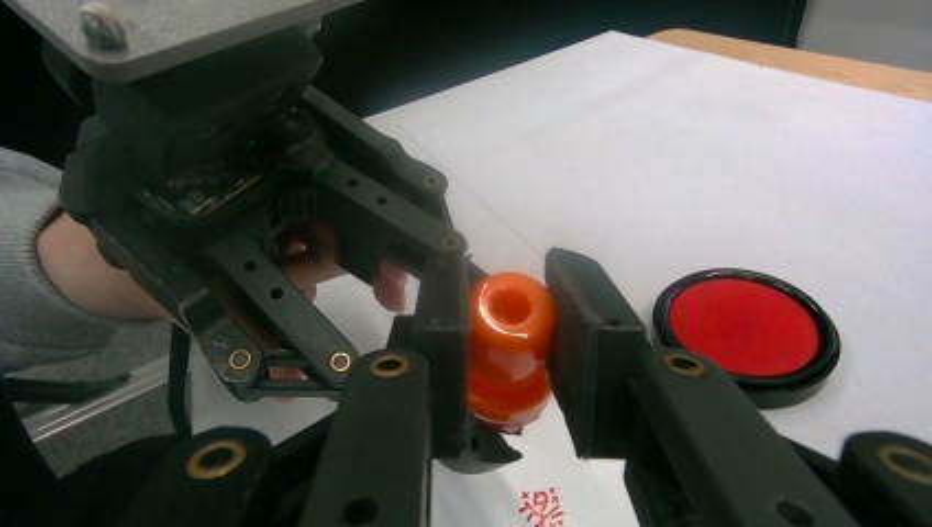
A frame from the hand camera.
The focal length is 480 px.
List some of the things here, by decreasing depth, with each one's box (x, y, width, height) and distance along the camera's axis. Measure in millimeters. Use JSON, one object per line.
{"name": "white paper sheet", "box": [371, 33, 561, 494], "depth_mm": 329}
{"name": "red ink pad", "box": [653, 268, 187, 140], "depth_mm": 196}

